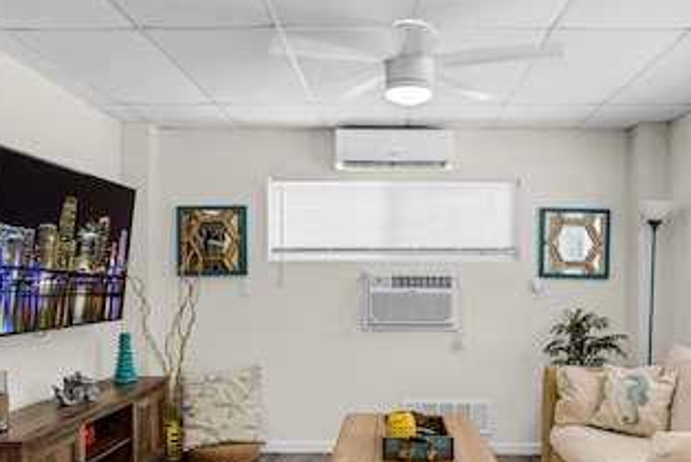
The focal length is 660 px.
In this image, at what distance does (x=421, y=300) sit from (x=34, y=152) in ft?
8.84

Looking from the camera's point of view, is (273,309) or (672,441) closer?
(672,441)

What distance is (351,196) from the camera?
518 cm

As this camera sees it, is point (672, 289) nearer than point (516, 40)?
No

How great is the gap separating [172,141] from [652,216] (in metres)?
3.59

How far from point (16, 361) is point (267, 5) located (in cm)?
235

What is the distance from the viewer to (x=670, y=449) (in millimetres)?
2217

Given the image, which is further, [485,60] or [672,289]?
[672,289]

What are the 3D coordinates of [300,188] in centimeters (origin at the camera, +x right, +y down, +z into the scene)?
(-32, -32, 521)

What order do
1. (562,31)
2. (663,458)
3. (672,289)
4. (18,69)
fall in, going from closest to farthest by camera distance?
(663,458), (562,31), (18,69), (672,289)

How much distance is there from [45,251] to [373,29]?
6.77ft

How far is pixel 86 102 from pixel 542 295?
11.4ft

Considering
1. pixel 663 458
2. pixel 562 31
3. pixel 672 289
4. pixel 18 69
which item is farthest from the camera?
pixel 672 289

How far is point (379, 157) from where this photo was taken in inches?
193

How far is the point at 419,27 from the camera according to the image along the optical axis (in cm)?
303

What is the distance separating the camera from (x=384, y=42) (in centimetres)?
327

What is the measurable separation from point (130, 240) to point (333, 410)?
193 cm

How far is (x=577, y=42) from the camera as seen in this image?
3.21 m

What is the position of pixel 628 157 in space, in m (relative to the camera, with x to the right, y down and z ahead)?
(2.17, -0.56, 4.94)

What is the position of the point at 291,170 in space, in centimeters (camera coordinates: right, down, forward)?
(-39, -45, 519)

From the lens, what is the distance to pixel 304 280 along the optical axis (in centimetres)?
513

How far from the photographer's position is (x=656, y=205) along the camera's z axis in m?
4.40

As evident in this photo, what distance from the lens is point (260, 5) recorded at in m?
2.93
